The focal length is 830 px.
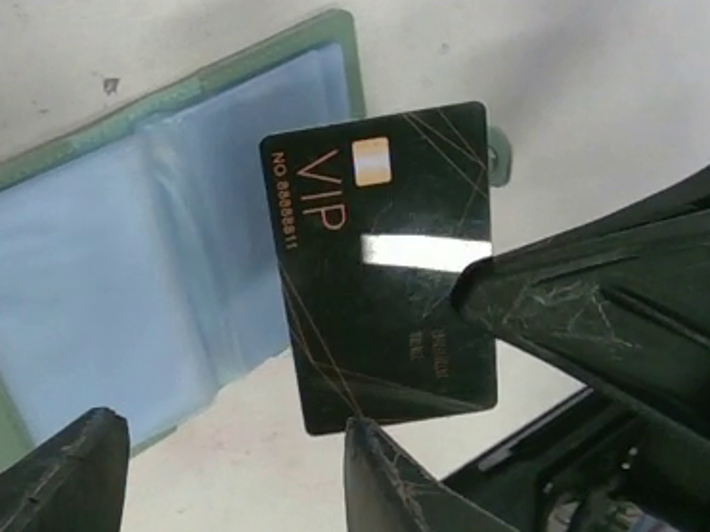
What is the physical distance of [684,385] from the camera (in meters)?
0.225

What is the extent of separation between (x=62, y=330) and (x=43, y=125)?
59mm

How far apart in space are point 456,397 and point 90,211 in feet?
0.371

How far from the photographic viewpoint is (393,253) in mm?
213

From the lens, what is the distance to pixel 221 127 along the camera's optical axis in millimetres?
242

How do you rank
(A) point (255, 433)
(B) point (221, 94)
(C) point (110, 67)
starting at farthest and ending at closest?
1. (A) point (255, 433)
2. (B) point (221, 94)
3. (C) point (110, 67)

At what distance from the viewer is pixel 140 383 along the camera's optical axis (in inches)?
10.00

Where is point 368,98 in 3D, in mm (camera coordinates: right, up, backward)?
(4, 56, -290)

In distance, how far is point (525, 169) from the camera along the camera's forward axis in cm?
36.6

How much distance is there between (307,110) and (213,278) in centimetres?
5.9

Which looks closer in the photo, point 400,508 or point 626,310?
point 400,508

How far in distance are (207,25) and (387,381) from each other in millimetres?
112

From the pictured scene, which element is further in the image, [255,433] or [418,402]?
[255,433]

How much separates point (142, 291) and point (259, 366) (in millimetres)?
59

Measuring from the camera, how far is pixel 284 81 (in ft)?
0.826

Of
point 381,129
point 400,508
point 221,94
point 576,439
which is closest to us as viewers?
point 400,508

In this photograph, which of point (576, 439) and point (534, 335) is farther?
point (576, 439)

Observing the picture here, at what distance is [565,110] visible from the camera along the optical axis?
372 millimetres

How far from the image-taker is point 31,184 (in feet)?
0.695

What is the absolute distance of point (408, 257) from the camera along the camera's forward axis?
214 mm

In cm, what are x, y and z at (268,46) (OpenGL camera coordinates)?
(-2.6, 6.5, -25.1)

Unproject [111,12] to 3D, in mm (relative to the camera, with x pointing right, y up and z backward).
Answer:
(-64, 66, -216)
